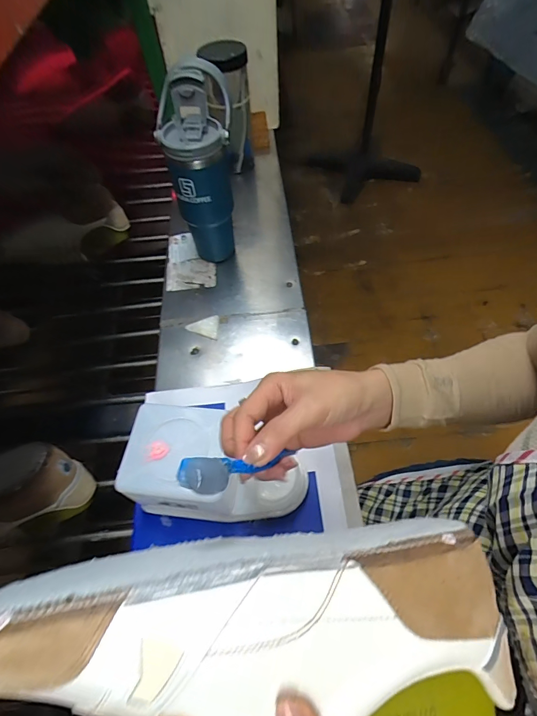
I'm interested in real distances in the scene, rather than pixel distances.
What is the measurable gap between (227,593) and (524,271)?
195.4 centimetres

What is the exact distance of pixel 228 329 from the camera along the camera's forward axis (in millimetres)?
592

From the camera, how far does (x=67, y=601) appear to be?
0.513 ft

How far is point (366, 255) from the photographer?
181.9 cm

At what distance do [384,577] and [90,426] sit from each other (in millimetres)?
627

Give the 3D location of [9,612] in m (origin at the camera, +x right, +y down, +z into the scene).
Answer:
(-0.107, 0.106, 0.155)

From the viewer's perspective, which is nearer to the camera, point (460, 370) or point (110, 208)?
point (460, 370)

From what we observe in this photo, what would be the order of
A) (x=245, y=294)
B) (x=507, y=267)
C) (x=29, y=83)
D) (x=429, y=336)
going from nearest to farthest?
(x=245, y=294) < (x=29, y=83) < (x=429, y=336) < (x=507, y=267)

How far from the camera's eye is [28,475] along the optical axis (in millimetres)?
411

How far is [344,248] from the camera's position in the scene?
186.8 cm

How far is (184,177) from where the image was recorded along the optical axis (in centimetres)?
53.1

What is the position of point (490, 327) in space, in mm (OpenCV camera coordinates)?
(889, -123, 1491)

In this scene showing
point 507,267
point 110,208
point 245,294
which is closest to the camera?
point 245,294

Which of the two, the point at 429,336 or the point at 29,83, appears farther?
the point at 429,336

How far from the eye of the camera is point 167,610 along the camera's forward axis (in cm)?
16.0

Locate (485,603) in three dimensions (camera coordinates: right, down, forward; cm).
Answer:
(11.8, 13.3, 20.2)

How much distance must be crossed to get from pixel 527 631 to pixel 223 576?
16.7 cm

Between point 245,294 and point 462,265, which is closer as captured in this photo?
point 245,294

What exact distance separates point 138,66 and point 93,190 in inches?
22.14

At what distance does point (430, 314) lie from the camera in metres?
1.570

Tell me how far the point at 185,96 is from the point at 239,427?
46.3 cm

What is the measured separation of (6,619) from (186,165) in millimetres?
524

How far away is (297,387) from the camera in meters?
0.284
